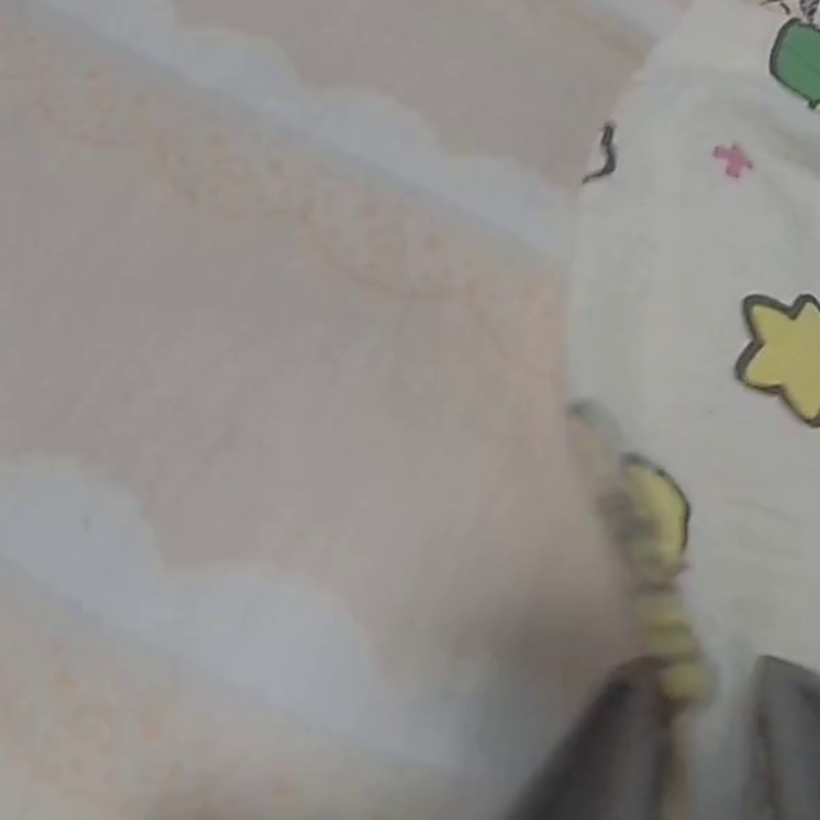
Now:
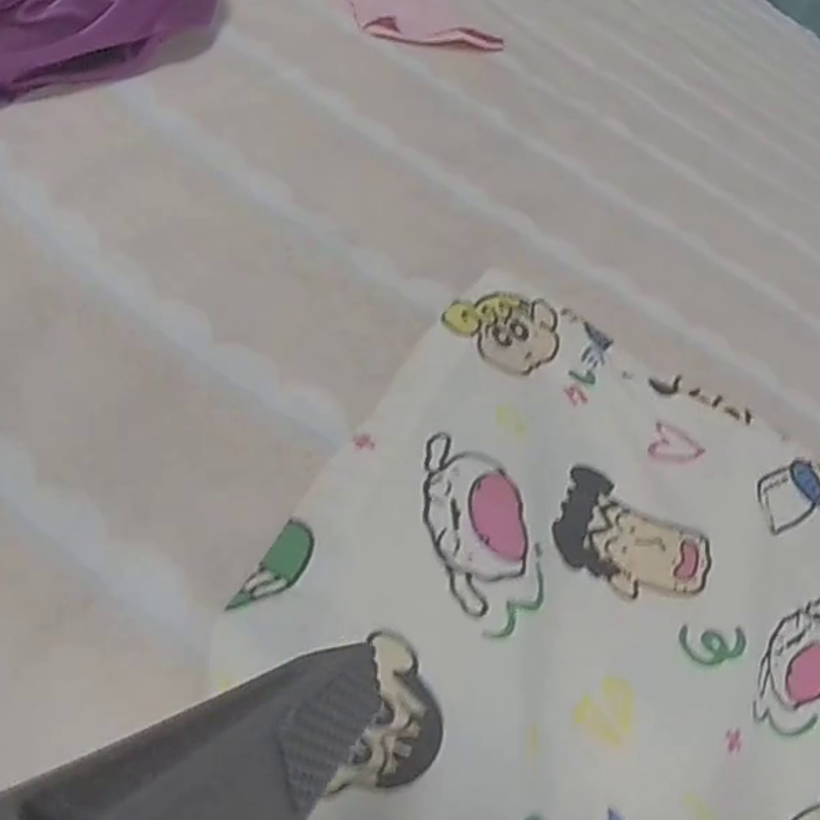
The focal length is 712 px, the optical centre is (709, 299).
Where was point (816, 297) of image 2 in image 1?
out of view
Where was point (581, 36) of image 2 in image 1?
out of view
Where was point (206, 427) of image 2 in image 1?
out of view
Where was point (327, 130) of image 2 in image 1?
out of view
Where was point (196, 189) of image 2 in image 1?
out of view
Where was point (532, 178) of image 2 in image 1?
out of view
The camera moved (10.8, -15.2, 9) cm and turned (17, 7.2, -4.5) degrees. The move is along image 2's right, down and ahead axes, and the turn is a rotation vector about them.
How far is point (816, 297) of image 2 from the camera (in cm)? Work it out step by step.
In image 1: out of view, so can't triangulate
Depth by eye ~ 45.9 cm
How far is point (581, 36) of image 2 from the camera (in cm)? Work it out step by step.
In image 1: out of view, so can't triangulate
Depth by eye ~ 56.6 cm
